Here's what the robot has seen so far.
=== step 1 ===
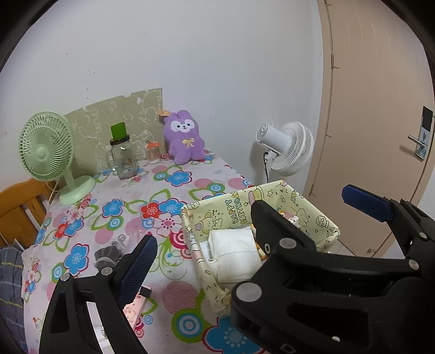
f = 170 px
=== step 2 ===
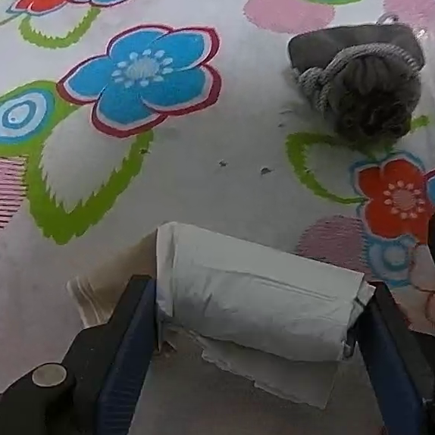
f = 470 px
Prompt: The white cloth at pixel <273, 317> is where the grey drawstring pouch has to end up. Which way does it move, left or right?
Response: left

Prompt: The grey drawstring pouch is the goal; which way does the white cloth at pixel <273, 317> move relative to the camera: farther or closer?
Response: farther

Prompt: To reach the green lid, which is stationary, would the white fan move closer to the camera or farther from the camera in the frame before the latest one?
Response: closer

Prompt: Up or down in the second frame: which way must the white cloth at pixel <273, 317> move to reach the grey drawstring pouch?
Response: up

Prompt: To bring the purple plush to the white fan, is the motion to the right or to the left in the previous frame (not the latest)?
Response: right

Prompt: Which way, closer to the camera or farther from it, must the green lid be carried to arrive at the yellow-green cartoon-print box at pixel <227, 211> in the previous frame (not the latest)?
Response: closer

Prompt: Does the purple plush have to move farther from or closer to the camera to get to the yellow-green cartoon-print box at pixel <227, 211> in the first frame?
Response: closer

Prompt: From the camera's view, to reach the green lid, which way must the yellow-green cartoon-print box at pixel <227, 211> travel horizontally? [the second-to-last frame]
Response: left

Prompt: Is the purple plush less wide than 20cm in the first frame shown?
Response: yep

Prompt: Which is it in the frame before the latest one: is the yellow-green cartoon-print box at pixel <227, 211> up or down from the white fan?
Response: down

